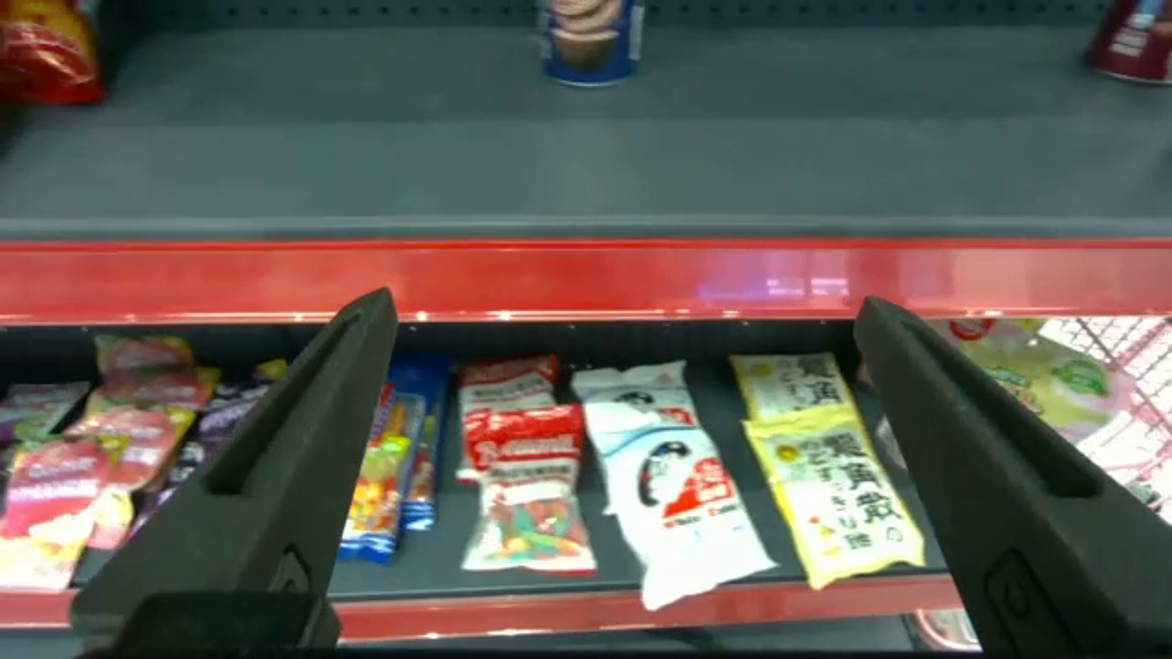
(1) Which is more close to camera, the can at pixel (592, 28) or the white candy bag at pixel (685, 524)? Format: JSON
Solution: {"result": "can"}
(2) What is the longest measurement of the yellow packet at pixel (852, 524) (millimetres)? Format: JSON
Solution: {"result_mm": 175}
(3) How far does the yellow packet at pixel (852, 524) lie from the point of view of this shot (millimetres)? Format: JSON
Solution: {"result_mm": 574}
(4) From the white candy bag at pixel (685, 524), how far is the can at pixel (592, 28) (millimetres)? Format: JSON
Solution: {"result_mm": 413}
